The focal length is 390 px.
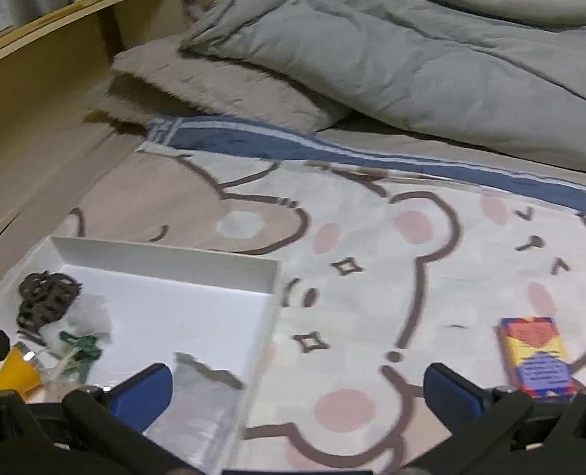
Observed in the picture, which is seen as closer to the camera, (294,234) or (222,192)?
(294,234)

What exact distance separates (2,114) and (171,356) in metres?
0.780

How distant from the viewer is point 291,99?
0.643 meters

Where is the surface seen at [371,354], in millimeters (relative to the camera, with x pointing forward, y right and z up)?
(337, 71, -105)

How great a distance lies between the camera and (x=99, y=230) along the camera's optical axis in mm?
501

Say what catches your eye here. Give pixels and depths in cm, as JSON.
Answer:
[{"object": "silver foil pouch", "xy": [198, 410], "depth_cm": 29.2}, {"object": "colourful small box", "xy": [536, 356], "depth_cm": 28.7}, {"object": "grey duvet", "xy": [450, 59], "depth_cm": 59.6}, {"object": "wooden headboard shelf", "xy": [4, 106], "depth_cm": 69.9}, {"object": "white tray", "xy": [167, 252], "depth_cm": 40.7}, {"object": "white fluffy wad", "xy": [93, 315], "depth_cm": 35.4}]

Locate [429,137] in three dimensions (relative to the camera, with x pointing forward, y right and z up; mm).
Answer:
(635, 235, 177)

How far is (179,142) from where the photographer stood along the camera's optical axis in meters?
0.636

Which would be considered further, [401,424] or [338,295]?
[338,295]

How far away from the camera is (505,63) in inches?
22.23

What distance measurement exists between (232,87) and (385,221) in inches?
14.00

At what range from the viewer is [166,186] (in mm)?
559

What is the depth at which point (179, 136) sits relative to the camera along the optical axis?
640 mm

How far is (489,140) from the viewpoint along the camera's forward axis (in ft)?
1.859

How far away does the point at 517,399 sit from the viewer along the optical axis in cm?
7.5

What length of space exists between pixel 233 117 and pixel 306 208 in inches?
9.21

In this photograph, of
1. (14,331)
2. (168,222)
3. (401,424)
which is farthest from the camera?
(168,222)

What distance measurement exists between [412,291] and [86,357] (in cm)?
33.5
